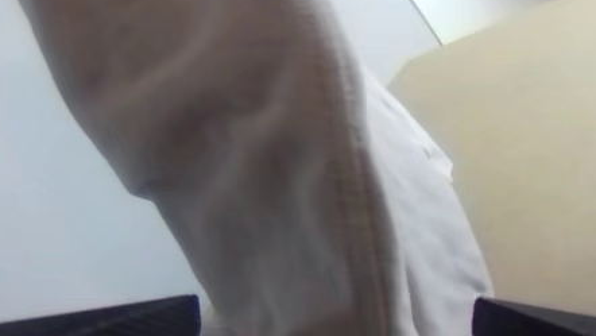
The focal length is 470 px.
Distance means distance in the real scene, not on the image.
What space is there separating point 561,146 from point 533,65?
176 mm

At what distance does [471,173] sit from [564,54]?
0.189 meters

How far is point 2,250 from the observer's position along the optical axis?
514 millimetres

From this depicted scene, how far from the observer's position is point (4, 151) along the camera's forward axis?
0.538 m

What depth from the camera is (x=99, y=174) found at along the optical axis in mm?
608

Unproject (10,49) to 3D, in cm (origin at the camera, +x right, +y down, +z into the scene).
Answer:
(-41.3, -17.3, 56.0)

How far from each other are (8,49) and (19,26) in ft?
0.128

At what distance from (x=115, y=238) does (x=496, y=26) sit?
0.634 meters

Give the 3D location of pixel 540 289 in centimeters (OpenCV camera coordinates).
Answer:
(13.9, 6.9, 23.6)

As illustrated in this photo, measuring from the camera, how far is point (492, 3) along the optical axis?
4.331ft

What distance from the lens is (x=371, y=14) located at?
0.991 m

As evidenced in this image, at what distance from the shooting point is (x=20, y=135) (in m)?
0.555

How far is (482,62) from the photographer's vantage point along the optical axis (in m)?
0.562

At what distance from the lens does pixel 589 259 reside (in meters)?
0.224

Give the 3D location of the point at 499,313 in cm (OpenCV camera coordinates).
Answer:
(4.3, 3.1, 8.9)

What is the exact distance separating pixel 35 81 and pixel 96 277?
285 mm

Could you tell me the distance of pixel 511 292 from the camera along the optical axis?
0.824ft
